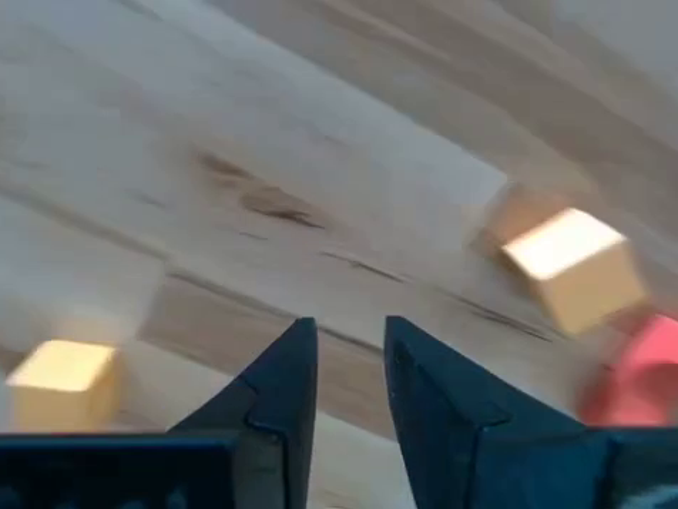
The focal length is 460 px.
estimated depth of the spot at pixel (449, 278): 19.6 cm
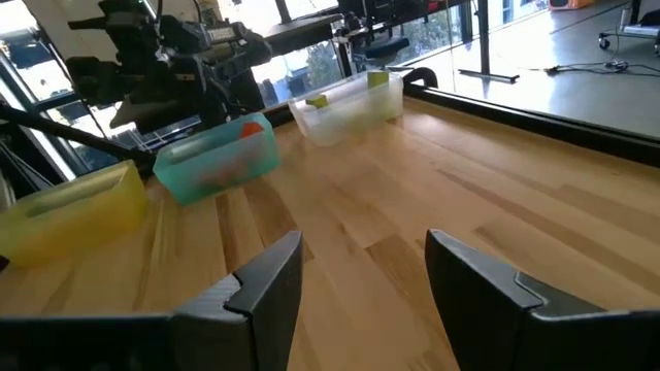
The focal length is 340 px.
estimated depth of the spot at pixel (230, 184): 52.9 cm
